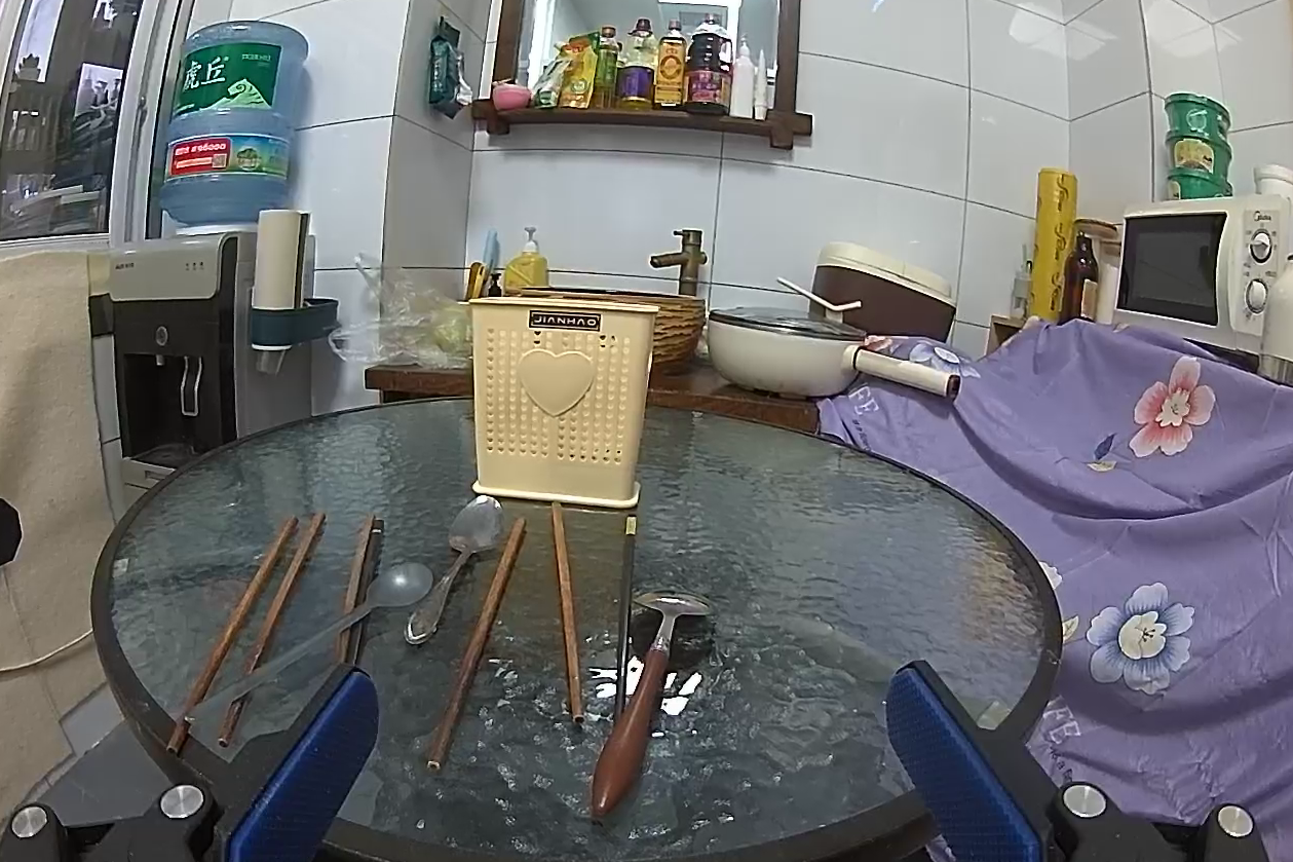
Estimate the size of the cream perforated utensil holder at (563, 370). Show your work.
Physical span ≈ 16.0 cm
Opposite edges: (544, 498), (565, 296)
Span in the image = √((565 - 544)² + (498 - 296)²) = 203 px
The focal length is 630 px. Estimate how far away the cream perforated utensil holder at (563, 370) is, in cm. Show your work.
Distance from the camera = focal length × physical span / span in the image = 630 × 16.0 / 203 = 49.7 cm
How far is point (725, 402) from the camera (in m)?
1.005
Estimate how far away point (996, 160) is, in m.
1.198
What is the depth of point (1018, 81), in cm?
111.4
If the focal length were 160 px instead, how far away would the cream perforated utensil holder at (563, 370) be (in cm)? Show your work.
Distance from the camera = focal length × physical span / span in the image = 160 × 16.0 / 203 = 12.6 cm
